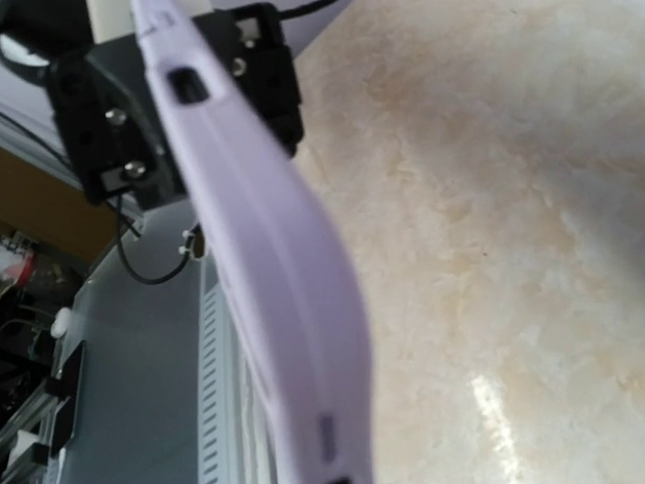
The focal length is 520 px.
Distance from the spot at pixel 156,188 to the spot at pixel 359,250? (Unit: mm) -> About 205 mm.
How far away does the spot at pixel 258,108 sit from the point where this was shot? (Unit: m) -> About 0.213 m.
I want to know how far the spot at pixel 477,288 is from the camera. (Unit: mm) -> About 279 mm.
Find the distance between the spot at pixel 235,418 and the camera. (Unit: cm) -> About 37.8 cm.
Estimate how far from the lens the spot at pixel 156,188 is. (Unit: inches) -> About 7.3 in.
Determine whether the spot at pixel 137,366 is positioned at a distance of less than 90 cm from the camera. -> Yes.
